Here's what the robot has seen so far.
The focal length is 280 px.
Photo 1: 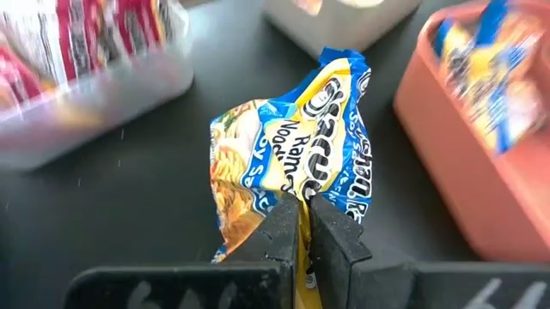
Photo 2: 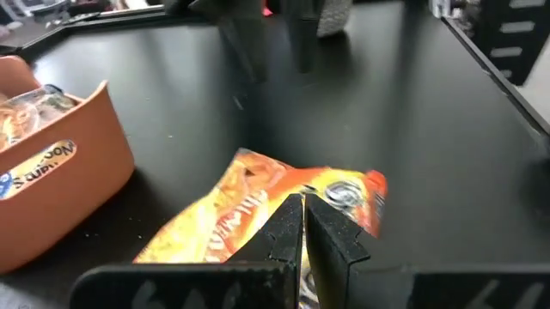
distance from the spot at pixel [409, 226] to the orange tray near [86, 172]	8.5 inches.
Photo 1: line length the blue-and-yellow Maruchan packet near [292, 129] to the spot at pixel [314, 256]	2.1 inches.
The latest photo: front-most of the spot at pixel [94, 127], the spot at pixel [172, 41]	The spot at pixel [94, 127].
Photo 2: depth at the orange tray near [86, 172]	7.5 inches.
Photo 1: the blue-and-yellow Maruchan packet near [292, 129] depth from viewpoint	4.7 inches.
